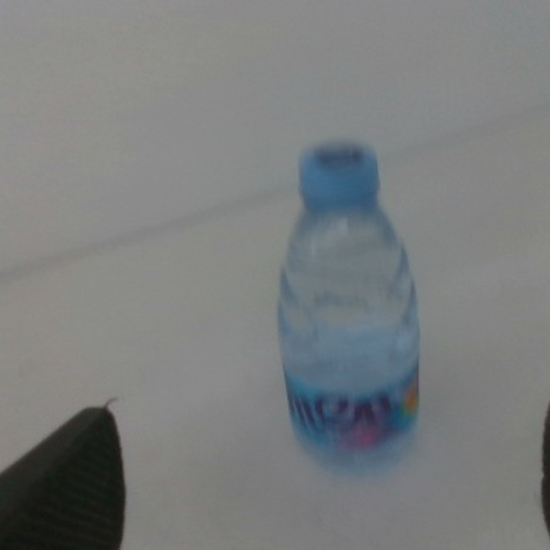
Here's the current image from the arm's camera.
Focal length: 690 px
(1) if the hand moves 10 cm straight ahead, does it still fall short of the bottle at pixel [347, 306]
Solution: Yep.
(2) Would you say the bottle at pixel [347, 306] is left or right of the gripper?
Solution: Right.
